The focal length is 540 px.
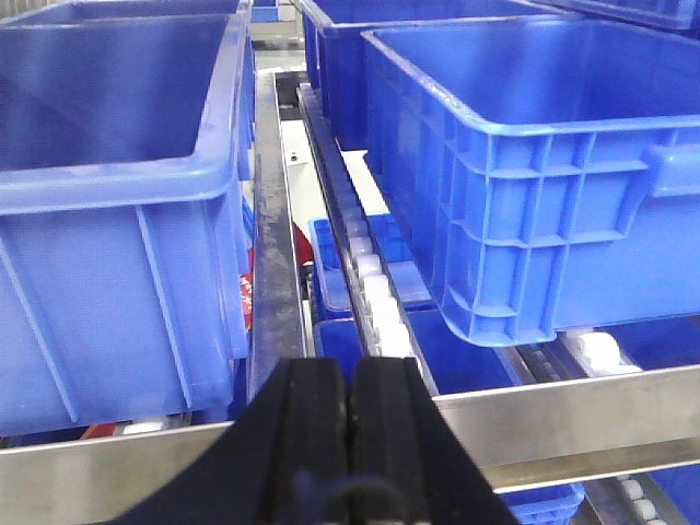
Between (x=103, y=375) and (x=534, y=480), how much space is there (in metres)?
0.28

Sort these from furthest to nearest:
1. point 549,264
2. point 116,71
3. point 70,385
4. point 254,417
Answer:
point 116,71
point 549,264
point 70,385
point 254,417

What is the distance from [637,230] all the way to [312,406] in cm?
33.3

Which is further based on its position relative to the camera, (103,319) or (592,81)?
(592,81)

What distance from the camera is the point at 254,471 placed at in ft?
0.24

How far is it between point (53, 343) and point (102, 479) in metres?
0.08

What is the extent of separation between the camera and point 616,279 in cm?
37.8

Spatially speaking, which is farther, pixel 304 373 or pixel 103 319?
pixel 103 319

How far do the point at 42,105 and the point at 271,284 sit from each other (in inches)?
15.89

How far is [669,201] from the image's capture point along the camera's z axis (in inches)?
13.81

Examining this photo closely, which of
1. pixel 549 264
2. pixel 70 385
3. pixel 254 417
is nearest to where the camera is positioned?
pixel 254 417

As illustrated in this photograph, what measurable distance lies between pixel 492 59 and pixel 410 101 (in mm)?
297

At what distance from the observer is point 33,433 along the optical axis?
328mm

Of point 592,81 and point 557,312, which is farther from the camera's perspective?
point 592,81

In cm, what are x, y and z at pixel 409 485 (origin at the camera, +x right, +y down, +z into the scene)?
(1.0, 3.4, 7.4)

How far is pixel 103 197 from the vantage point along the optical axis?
9.57 inches

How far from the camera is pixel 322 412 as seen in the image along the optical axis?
0.308 feet

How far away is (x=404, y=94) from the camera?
495mm

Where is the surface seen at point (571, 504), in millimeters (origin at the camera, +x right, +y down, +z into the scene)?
(314, 356, 724)

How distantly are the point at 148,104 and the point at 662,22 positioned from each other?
60.7 centimetres

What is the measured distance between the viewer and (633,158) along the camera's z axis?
13.10 inches

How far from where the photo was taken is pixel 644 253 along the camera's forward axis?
1.211 ft

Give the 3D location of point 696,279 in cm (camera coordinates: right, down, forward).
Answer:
(26.1, 3.0, 39.3)
